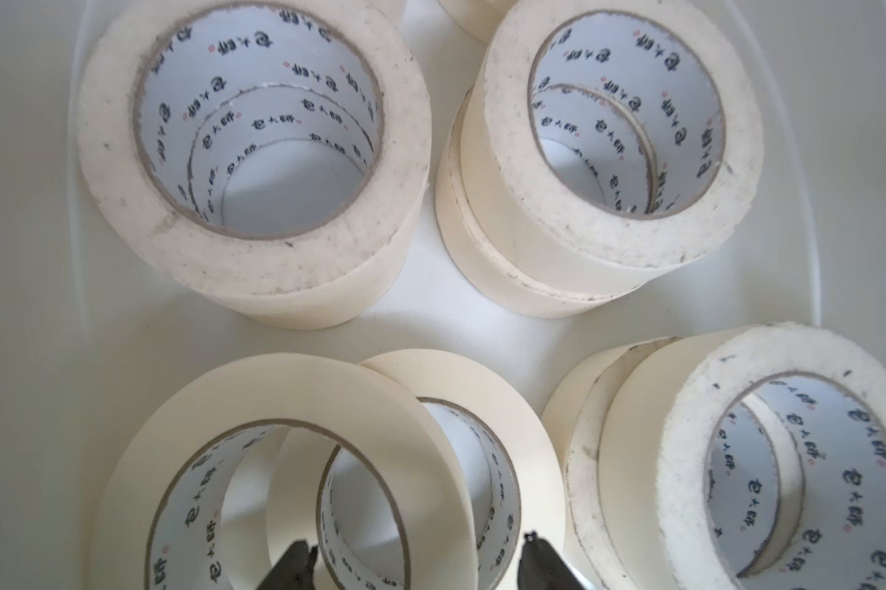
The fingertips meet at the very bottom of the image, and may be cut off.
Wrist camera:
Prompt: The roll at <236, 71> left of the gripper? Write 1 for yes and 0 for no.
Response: 1

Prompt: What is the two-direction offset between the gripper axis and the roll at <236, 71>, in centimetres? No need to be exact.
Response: 8 centimetres to the left; 10 centimetres up

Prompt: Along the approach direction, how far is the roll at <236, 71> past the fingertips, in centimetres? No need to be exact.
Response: around 13 centimetres

